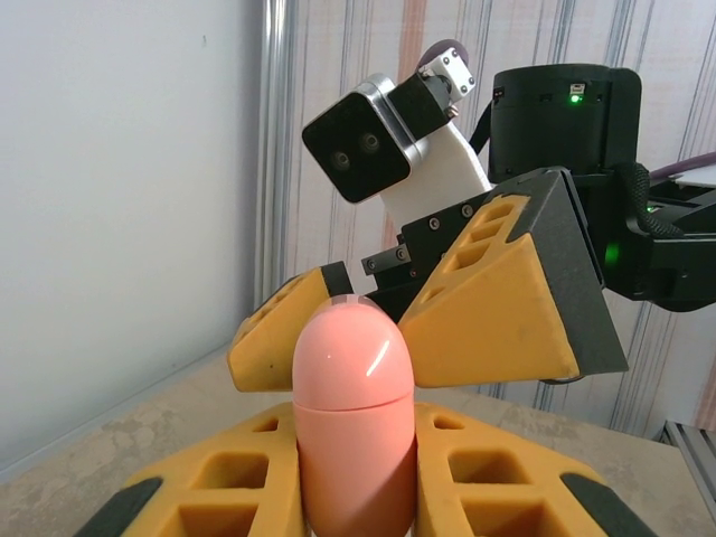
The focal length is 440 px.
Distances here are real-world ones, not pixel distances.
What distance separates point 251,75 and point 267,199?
24.0cm

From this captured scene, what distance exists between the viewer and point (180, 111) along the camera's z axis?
0.699 metres

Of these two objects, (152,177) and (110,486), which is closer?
(110,486)

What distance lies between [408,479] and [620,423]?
0.779 meters

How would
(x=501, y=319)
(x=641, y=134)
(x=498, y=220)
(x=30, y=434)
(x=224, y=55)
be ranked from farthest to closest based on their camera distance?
(x=224, y=55) > (x=641, y=134) > (x=30, y=434) > (x=498, y=220) > (x=501, y=319)

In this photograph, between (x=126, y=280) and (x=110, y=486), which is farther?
(x=126, y=280)

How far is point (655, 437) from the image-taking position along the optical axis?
0.676 meters

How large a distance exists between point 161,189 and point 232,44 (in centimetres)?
29.9

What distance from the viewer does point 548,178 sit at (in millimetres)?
126

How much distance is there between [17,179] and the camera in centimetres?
50.0

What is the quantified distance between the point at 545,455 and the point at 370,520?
29 millimetres

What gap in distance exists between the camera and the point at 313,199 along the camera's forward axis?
0.832m

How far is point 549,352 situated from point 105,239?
66.0 centimetres

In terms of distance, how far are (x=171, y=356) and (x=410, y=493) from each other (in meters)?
0.802

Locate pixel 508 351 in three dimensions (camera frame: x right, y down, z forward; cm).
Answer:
(3.5, 2.0, 9.9)

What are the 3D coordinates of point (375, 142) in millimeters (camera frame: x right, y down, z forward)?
(9, -51, 179)

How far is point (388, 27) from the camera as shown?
2.364 ft

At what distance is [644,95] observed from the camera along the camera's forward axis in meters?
0.605

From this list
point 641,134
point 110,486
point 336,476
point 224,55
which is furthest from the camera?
point 224,55

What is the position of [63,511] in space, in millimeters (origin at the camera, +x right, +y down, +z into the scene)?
(-286, 242, 425)

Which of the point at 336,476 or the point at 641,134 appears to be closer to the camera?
the point at 336,476

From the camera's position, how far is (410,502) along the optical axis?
72 millimetres

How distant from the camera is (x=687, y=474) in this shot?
55.0 centimetres
